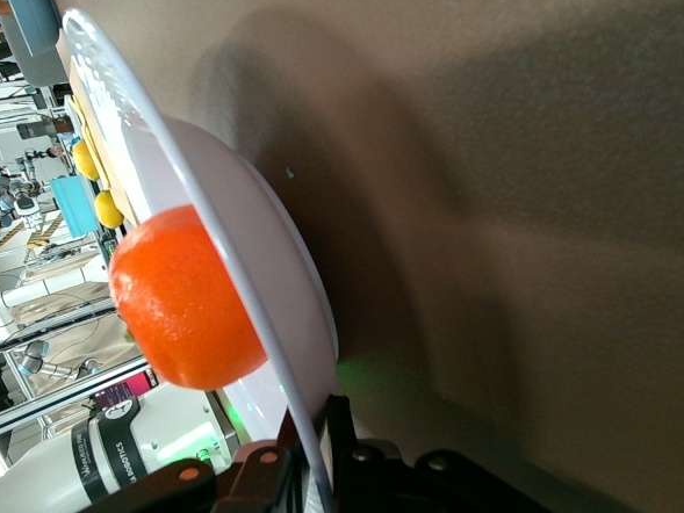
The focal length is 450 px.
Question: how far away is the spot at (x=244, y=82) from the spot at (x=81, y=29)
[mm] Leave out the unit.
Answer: 55

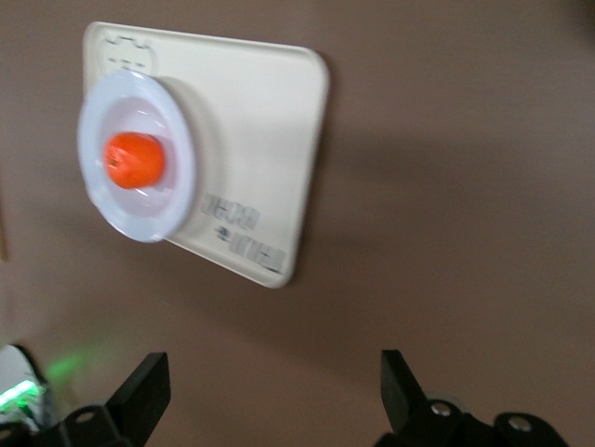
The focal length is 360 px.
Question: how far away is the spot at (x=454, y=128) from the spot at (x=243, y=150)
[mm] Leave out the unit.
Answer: 228

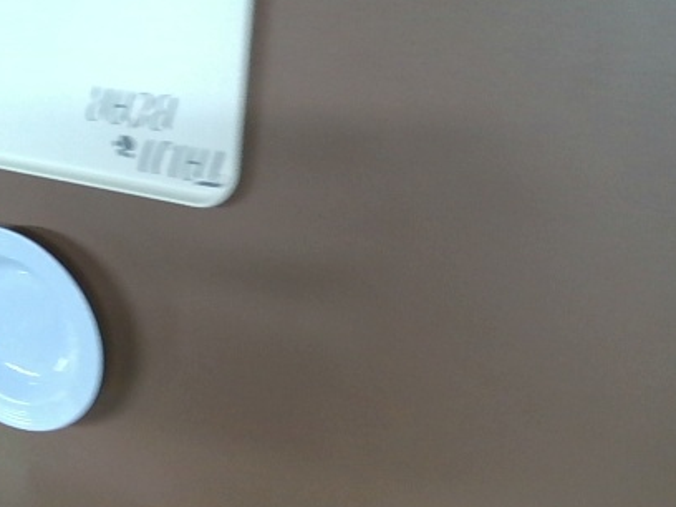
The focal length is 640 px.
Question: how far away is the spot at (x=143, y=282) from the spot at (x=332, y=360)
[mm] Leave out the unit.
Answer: 189

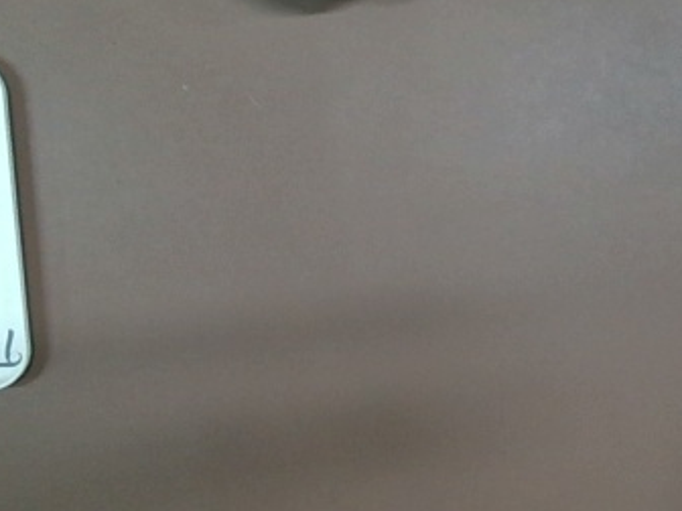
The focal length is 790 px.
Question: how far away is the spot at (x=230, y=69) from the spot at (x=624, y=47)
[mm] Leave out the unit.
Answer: 296

